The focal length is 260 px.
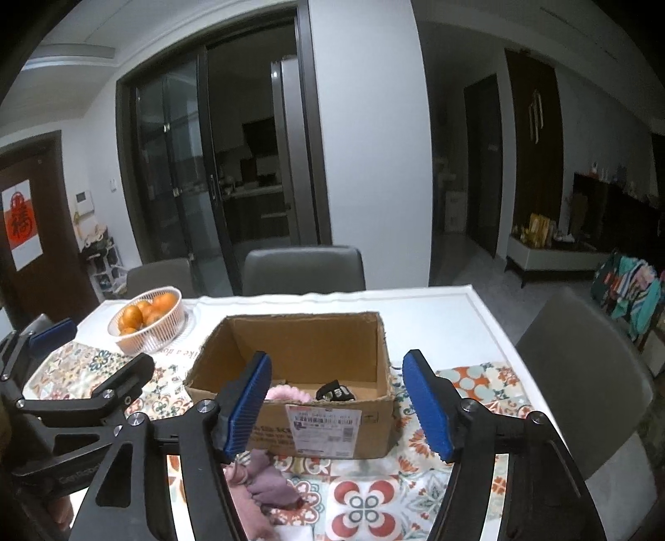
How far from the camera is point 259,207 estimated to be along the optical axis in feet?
10.814

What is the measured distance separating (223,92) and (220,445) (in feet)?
12.621

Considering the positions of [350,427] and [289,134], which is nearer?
[350,427]

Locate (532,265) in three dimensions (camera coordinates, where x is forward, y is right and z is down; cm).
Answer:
(176.1, 171.5, -18.9)

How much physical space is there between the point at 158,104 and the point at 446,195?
3.376 meters

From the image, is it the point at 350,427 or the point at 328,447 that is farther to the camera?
the point at 328,447

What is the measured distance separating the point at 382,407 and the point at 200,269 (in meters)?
1.927

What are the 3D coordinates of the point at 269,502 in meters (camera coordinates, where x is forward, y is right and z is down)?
(0.224, -0.081, 0.264)

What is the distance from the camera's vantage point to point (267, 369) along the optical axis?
11.5 cm

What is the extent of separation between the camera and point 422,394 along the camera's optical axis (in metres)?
0.095

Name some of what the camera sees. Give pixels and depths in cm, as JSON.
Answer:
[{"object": "puff", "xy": [287, 393], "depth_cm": 32.3}]

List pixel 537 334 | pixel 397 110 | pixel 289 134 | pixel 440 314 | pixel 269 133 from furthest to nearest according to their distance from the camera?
pixel 269 133
pixel 289 134
pixel 397 110
pixel 440 314
pixel 537 334

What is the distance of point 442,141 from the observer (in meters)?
2.933

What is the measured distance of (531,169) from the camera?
1700 mm

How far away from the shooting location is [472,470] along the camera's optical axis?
51 millimetres

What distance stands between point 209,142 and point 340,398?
1654 mm

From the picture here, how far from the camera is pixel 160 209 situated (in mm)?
1558

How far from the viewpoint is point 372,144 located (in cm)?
120.1
